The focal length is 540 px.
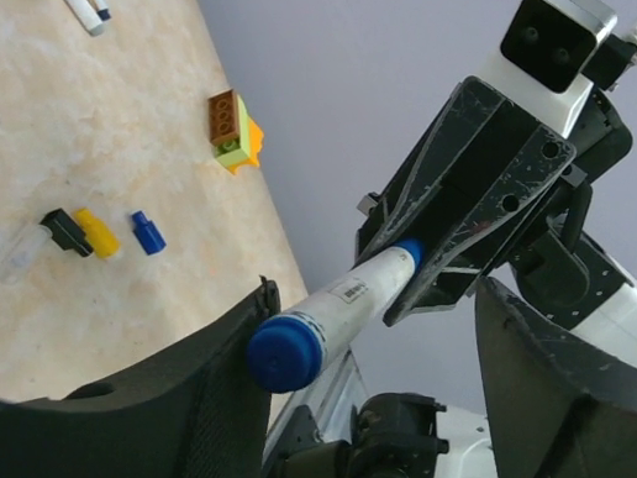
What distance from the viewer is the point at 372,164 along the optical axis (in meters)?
0.72

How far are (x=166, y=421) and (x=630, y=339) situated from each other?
14.51 inches

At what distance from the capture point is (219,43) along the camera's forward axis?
2.423 feet

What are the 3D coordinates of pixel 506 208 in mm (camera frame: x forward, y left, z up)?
(239, -88, 14)

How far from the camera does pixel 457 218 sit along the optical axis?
238 millimetres

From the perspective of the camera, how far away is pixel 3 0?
1.211 ft

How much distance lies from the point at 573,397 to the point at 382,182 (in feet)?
2.19

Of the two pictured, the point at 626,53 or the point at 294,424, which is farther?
the point at 294,424

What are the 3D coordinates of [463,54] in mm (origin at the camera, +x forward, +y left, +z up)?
(664, -188, 238)

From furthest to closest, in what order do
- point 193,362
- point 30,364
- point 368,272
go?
1. point 30,364
2. point 368,272
3. point 193,362

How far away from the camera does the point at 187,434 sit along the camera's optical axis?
0.248 ft

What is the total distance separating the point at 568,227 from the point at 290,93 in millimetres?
489

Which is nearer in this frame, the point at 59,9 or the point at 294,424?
the point at 59,9

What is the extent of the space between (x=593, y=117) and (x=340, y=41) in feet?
1.52

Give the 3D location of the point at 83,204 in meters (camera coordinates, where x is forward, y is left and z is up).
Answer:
(0.380, 0.157, 0.024)

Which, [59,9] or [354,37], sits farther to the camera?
[354,37]

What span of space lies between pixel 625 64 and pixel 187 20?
525mm

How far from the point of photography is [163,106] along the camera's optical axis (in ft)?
1.71

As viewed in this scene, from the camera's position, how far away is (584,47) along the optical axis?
22.8 cm

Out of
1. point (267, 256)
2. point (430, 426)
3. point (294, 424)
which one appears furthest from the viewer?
point (267, 256)

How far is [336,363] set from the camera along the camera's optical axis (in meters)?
0.73

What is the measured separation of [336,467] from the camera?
1.500 feet

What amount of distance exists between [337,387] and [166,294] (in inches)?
13.46
